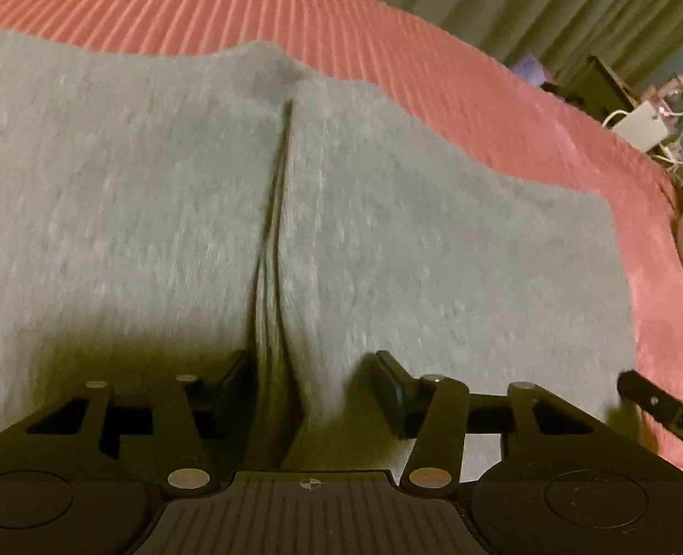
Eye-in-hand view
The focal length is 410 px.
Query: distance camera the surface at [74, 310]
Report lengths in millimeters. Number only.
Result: 123
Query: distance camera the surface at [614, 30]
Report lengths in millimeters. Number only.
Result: 1158
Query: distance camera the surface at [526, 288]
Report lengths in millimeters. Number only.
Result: 221
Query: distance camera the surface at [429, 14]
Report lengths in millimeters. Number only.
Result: 1091
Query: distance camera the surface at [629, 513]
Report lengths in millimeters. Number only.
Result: 47
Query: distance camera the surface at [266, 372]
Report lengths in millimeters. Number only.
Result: 140
